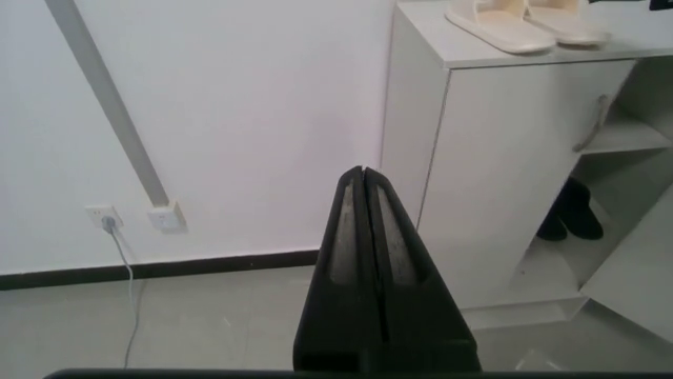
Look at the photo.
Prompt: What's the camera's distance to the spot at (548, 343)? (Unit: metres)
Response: 0.816

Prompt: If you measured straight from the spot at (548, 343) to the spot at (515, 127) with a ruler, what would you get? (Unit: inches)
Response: 26.0

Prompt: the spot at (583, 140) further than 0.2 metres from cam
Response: yes

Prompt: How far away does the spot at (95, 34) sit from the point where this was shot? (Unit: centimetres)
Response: 53.8

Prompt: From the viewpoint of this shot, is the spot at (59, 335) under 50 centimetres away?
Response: no

